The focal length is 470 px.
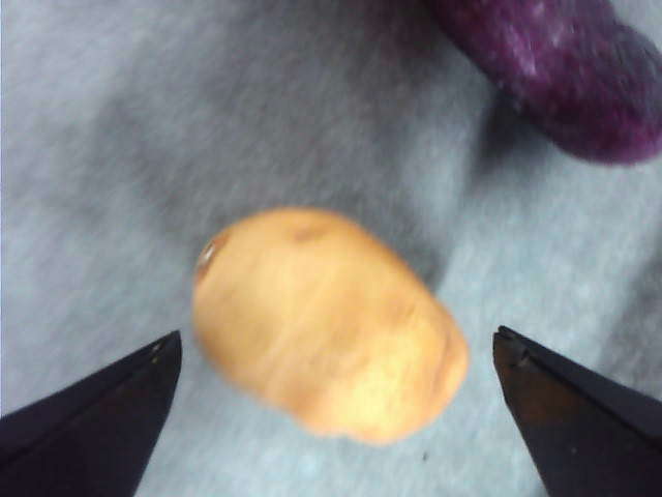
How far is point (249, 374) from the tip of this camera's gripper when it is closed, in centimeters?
2.5

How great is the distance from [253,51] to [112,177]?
60mm

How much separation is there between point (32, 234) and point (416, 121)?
134mm

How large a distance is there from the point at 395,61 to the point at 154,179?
92 mm

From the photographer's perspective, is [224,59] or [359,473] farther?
[359,473]

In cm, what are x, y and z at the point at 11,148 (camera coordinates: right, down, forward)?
(-9.7, -3.0, 13.9)

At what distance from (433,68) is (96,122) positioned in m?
0.115

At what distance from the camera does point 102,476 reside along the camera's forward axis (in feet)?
0.310

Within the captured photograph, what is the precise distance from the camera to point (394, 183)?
178mm

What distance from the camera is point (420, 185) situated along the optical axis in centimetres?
18.2

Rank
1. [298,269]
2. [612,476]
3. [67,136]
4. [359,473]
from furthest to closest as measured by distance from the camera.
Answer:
[359,473], [67,136], [298,269], [612,476]

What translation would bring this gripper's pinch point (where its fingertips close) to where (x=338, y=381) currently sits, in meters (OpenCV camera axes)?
(-0.001, 0.006, 0.004)

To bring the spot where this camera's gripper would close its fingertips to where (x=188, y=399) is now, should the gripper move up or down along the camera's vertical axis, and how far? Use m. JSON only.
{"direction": "down", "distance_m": 0.026}

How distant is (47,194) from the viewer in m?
0.145

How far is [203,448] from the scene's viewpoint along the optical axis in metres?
0.183

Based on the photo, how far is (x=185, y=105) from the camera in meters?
0.150

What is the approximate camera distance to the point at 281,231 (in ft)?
0.401

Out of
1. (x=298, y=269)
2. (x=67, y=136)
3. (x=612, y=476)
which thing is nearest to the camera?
(x=612, y=476)

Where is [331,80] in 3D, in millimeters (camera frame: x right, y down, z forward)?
(-3, -58, 161)

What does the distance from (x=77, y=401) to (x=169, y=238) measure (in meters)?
0.076

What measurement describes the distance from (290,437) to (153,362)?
0.100m

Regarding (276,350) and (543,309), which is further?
(543,309)

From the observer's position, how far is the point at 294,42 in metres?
0.155

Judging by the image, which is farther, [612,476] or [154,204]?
[154,204]

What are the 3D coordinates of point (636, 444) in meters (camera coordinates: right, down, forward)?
(0.050, 0.033, 0.080)

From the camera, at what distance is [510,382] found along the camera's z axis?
122 mm

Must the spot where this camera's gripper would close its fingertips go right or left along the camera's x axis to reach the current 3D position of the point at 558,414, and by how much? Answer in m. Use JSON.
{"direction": "right", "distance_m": 0.046}
